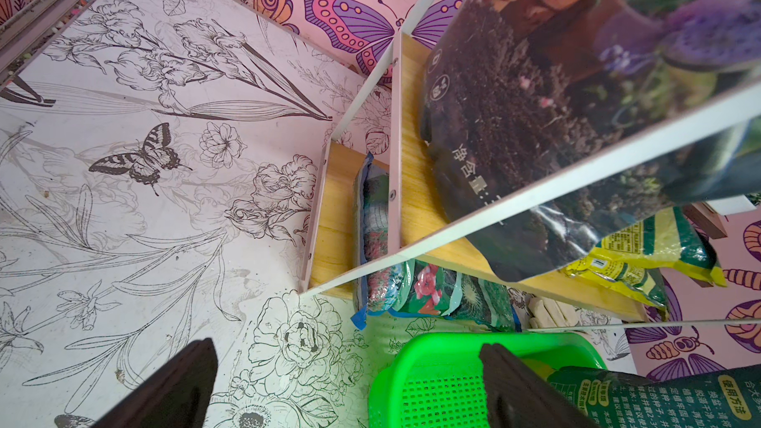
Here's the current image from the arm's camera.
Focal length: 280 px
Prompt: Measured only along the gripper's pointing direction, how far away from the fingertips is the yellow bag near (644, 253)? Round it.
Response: approx. 0.10 m

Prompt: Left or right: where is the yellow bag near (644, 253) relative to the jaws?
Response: right

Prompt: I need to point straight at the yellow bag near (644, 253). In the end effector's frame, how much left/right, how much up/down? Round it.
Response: right by 0.21 m, down by 0.04 m

